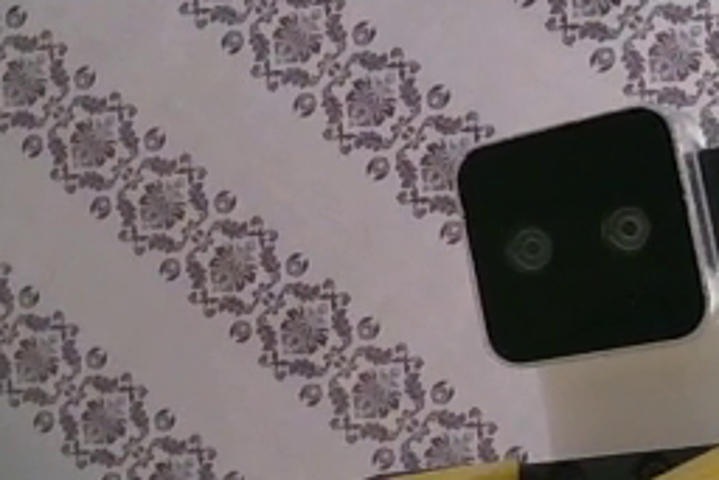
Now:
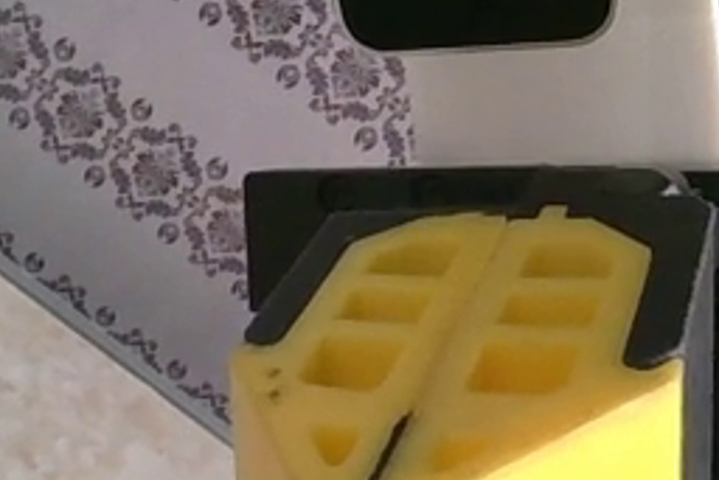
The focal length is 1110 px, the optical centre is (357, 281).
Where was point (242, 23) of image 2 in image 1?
[270, 342]
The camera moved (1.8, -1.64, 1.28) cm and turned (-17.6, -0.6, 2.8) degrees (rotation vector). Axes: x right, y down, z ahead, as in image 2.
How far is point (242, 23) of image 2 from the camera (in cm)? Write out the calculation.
Same point in image 1: (270, 342)
Lens distortion: small
Without the rotation = (270, 342) rotated by (17.6, 0.6, -2.8) degrees = (274, -1)
Shift in x = 274 − 242 = 32 px
Pixels from centre = 274 − 357 = -83 px
Depth = (focal length × move right − pixels from centre × move ahead) ÷ shift = (1110 × 1.8 − (-83) × 1.28) ÷ 32 = (1998 − (-106.24)) ÷ 32 = 2104.24 ÷ 32 = 65.8 cm
